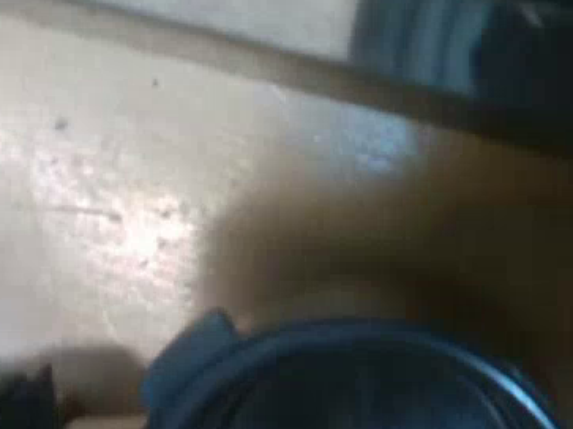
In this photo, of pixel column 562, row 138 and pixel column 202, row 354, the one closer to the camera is pixel column 202, row 354.
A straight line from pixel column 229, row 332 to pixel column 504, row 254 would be 2 inches long.
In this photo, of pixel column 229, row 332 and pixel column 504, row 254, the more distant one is pixel column 504, row 254.
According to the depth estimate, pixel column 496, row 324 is 6 inches from the camera.
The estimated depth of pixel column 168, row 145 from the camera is 6 inches.
